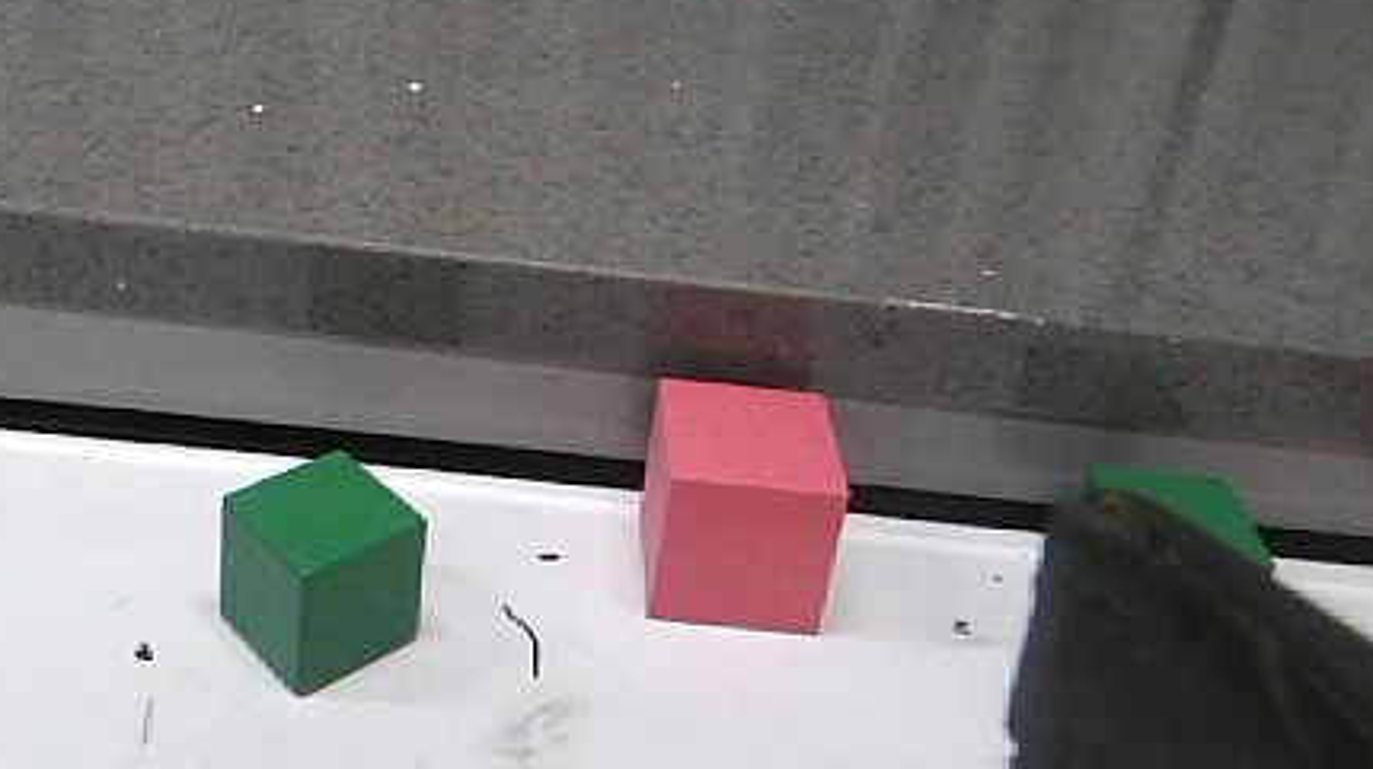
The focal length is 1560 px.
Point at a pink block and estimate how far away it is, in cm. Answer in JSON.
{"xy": [742, 499], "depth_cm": 51.4}
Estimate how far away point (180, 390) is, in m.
0.60
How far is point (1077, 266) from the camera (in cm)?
59.9
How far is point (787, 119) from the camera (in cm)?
70.1
